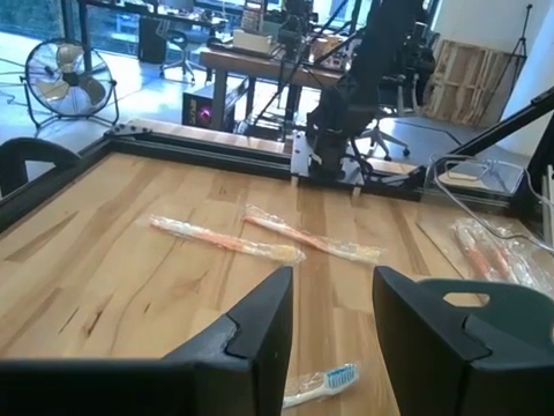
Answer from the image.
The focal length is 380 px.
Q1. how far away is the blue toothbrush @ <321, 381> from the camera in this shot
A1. 0.30 metres

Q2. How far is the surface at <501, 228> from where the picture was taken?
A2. 0.59 metres

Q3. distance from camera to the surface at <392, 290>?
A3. 0.09 metres

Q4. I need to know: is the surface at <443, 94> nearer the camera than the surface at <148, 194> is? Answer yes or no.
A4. no

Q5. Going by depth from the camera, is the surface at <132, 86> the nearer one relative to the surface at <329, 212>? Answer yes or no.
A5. no

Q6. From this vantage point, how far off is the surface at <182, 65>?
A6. 4.30 metres

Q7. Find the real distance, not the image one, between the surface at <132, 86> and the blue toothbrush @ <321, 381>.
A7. 4.17 metres

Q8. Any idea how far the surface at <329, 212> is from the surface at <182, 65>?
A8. 4.22 metres

